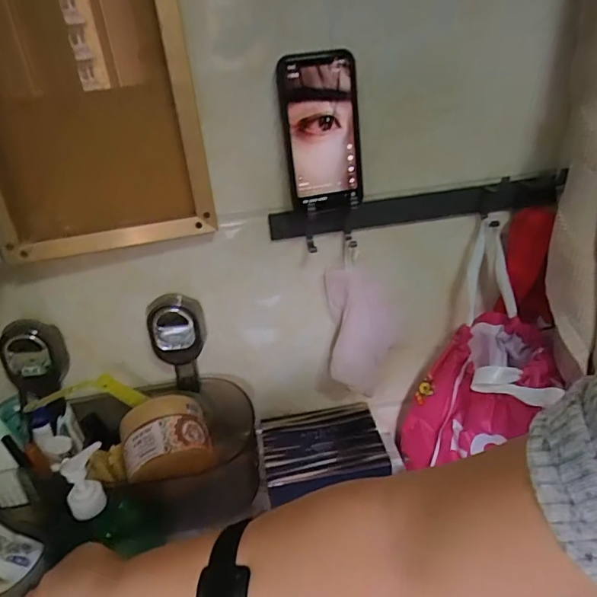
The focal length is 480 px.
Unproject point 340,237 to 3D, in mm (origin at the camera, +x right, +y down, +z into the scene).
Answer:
(48, -70, 556)

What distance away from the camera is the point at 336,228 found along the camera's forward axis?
0.554 meters

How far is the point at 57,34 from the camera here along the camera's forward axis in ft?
1.452

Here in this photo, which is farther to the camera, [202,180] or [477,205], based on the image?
[477,205]

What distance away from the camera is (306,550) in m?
0.299

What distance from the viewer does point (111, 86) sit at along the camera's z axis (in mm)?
461

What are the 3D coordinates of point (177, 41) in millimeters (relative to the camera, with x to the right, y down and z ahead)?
(-108, -229, 431)

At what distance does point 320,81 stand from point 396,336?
321 mm

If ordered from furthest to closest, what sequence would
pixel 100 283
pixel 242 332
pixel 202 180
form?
pixel 242 332 → pixel 100 283 → pixel 202 180

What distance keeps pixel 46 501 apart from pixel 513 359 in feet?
1.958

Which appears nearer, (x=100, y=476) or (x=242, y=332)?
(x=100, y=476)

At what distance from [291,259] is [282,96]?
7.01 inches

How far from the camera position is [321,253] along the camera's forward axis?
0.561 metres

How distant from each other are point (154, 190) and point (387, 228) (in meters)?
0.266

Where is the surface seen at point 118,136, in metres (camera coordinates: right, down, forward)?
(-0.183, -0.164, 0.492)

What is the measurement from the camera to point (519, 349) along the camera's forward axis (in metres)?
0.653

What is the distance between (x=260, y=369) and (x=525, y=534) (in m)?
0.426

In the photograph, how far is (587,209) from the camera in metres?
0.498

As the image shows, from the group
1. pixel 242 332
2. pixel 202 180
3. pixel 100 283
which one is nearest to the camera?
pixel 202 180

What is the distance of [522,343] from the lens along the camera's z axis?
0.629 meters

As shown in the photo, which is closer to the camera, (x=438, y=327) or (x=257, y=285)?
(x=257, y=285)

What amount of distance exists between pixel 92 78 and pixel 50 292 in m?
0.234

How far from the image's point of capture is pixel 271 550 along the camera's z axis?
0.309m
